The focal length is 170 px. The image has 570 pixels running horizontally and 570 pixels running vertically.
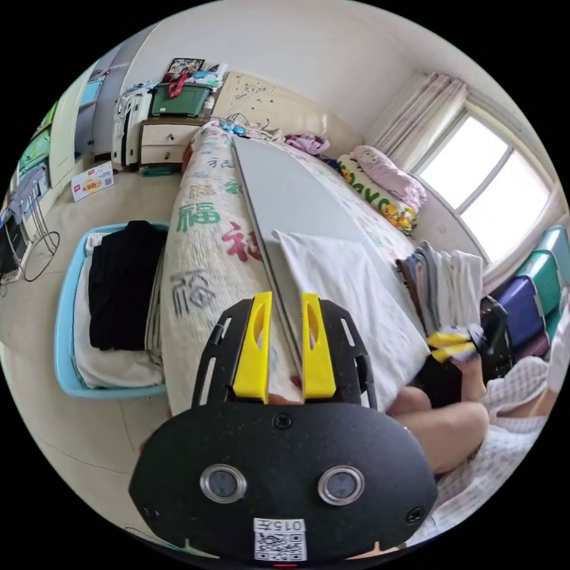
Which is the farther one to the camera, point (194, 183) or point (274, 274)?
point (194, 183)

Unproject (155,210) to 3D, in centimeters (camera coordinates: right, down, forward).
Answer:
(-88.3, -53.3, 83.3)

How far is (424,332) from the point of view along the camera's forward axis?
0.46 meters

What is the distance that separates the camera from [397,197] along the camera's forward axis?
1.09 metres

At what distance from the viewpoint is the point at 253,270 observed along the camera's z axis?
0.28 m

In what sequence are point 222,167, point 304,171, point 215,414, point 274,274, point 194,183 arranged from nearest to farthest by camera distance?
point 215,414 → point 274,274 → point 194,183 → point 222,167 → point 304,171

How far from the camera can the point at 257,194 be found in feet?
1.36

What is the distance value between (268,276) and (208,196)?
0.28 meters

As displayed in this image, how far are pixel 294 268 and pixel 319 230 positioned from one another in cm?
23.6

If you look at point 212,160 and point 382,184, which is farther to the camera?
point 382,184

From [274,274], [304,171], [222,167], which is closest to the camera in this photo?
[274,274]

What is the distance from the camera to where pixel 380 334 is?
11.66 inches

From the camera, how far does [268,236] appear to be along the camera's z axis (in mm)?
325

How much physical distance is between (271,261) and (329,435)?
0.879 ft

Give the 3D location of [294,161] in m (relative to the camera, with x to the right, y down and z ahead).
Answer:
(0.052, -0.851, 0.909)

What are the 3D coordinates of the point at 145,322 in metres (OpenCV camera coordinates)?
(-0.368, 0.085, 0.337)

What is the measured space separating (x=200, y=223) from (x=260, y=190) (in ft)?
0.78

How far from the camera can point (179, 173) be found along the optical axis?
106.9cm

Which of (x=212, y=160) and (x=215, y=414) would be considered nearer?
(x=215, y=414)

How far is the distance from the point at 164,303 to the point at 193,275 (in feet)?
0.20

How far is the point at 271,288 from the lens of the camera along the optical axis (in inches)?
10.69

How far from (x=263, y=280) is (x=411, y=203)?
5.227ft

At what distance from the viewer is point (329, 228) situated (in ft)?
1.58
